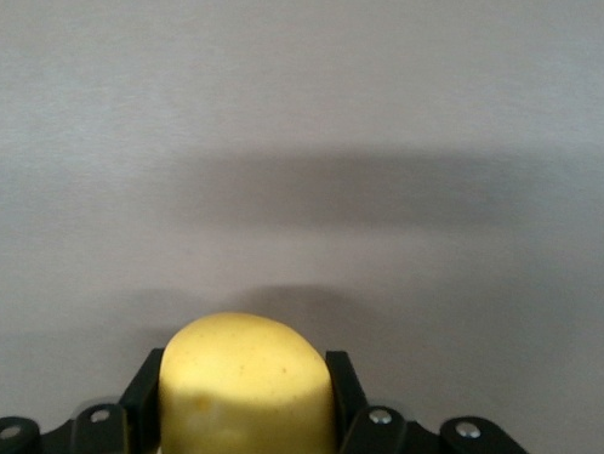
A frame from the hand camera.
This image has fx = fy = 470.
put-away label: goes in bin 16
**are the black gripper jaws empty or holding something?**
holding something

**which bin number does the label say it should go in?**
it should go in bin 16.

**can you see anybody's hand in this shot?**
no, no hands

**Give me the depth of the spot at pixel column 505, row 305. Tell me briefly.**
Approximately 18.7 cm.

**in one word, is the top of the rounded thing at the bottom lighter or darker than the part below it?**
lighter

